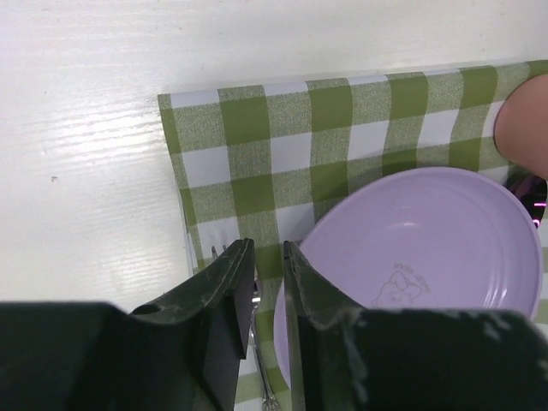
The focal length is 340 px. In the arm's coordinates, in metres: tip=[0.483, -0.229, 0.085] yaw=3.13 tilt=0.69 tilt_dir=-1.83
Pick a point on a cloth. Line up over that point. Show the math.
Cloth: pixel (267, 156)
Going straight down, the gripper lands at: (251, 211)
Gap right in the picture: about 0.009 m
Gap up in the picture: about 0.034 m
Picture right, in the arm's axes = (cos(yaw), sin(yaw)) = (cos(3.13), sin(3.13)) = (-1.000, 0.012)
Picture up, in the arm's axes = (-sin(yaw), cos(yaw)) = (-0.012, -1.000)
Move = gap right * picture right + gap up * picture up = 0.009 * (-1.000, 0.012) + 0.034 * (-0.012, -1.000) = (-0.009, -0.034) m
New position = tip + move = (0.483, -0.229) + (-0.009, -0.034) = (0.474, -0.263) m
Distance to move = sqrt((-0.009)^2 + (-0.034)^2) = 0.035 m
Already lined up (within 0.02 m)? 0.035 >= 0.02, so no
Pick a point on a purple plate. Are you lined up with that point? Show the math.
Purple plate: pixel (437, 237)
Going straight down, the gripper lands at: (251, 211)
Gap right in the picture: about 0.131 m
Gap up in the picture: about -0.024 m
Picture right, in the arm's axes = (cos(yaw), sin(yaw)) = (cos(3.13), sin(3.13)) = (-1.000, 0.012)
Picture up, in the arm's axes = (-sin(yaw), cos(yaw)) = (-0.012, -1.000)
Move = gap right * picture right + gap up * picture up = 0.131 * (-1.000, 0.012) + (-0.024) * (-0.012, -1.000) = (-0.131, 0.026) m
New position = tip + move = (0.483, -0.229) + (-0.131, 0.026) = (0.352, -0.203) m
Distance to move = sqrt((-0.131)^2 + 0.026^2) = 0.134 m
Lined up (within 0.02 m)? 0.134 >= 0.02, so no
